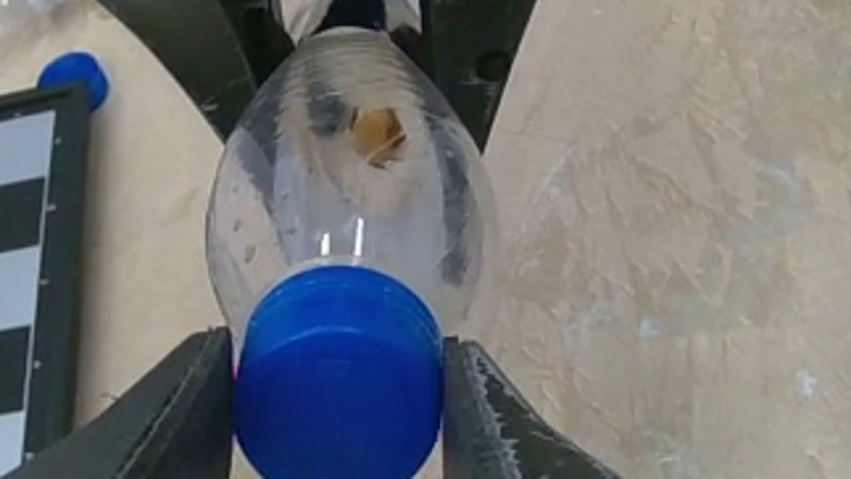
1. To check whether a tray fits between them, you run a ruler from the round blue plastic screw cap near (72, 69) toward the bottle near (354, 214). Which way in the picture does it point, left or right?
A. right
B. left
A
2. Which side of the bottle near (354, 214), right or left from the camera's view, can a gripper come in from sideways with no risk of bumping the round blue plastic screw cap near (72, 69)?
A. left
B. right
B
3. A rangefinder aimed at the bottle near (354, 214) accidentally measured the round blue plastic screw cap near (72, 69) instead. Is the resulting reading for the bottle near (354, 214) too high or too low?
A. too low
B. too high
B
